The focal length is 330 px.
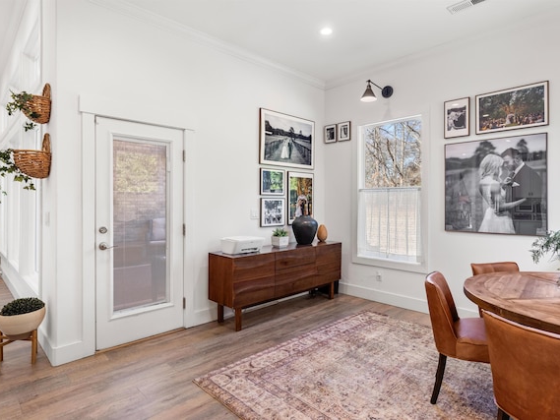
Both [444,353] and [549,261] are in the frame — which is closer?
[444,353]

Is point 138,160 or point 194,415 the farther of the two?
point 138,160

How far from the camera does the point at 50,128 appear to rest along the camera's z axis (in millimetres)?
2835

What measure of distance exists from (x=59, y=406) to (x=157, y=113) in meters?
2.49

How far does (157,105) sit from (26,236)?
97.9 inches

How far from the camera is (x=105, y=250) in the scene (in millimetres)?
2978

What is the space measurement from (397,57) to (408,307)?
3174 mm

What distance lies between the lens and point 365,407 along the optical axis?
2.10m

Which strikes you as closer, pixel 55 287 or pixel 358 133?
pixel 55 287

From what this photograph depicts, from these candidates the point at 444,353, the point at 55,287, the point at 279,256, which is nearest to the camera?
the point at 444,353

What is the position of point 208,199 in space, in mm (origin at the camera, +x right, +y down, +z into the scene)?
(-809, -123, 3693)

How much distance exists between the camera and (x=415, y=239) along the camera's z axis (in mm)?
4095

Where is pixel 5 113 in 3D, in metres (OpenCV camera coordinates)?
(-4.68, -1.65, 5.65)

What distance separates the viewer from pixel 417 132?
163 inches

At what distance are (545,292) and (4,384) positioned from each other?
368 centimetres

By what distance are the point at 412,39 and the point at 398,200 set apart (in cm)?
190

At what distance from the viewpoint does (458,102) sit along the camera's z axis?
367 centimetres

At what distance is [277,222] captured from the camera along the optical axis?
4443mm

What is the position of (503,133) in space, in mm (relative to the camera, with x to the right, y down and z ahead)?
(2344, -805, 3369)

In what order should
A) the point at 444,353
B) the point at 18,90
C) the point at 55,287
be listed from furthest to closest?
1. the point at 18,90
2. the point at 55,287
3. the point at 444,353

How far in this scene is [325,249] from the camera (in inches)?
171

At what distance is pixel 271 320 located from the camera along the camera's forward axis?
3.75 metres

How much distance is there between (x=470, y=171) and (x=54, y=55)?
4.17 metres
